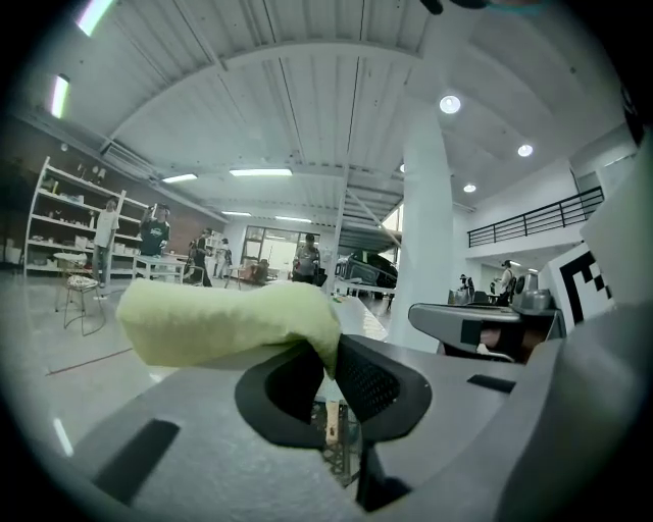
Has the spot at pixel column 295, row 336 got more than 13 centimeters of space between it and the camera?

No

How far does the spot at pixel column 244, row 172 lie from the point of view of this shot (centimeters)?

Estimated at 237 centimeters.

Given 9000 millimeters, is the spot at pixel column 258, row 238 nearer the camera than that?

Yes

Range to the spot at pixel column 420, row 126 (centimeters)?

85 centimeters from the camera.

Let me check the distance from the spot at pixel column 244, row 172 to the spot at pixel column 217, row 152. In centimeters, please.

approx 81 centimeters

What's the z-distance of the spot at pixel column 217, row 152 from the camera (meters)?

2.26 meters.

